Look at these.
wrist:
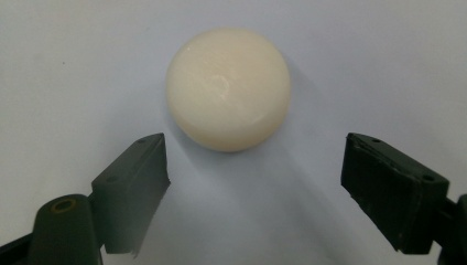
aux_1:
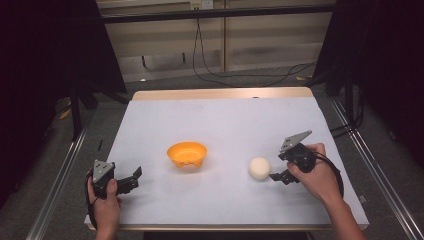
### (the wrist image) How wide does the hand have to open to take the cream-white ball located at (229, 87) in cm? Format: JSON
{"answer_cm": 6.5}

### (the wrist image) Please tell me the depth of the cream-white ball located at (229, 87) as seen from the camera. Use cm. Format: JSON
{"answer_cm": 11.9}

